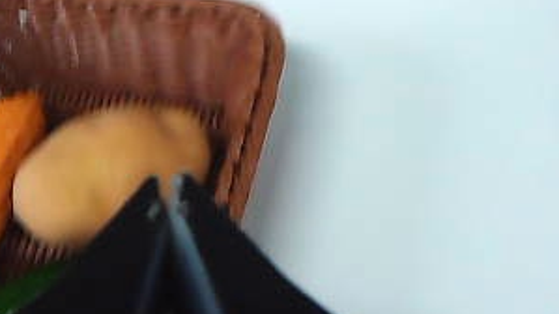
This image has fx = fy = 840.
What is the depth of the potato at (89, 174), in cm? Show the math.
Actual size ~ 9.5 cm
Opposite edges: (13, 217), (196, 116)
Size in pixels = sqrt((196 - 13)**2 + (217 - 116)**2) = 209 px
Depth = focal length * actual size / size in pixels = 840 * 9.5 / 209 = 38.2 cm
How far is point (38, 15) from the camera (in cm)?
46.7
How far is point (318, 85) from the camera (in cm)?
46.7
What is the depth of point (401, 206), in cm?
41.3
